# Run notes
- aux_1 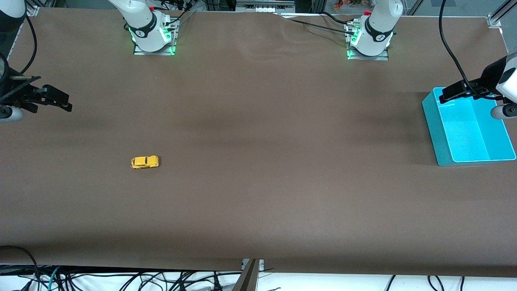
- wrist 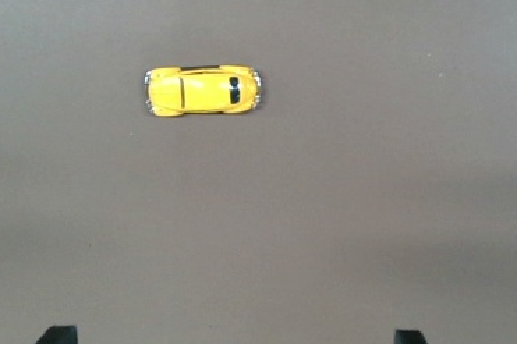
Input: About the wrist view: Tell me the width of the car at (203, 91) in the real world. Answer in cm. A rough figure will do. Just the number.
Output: 4
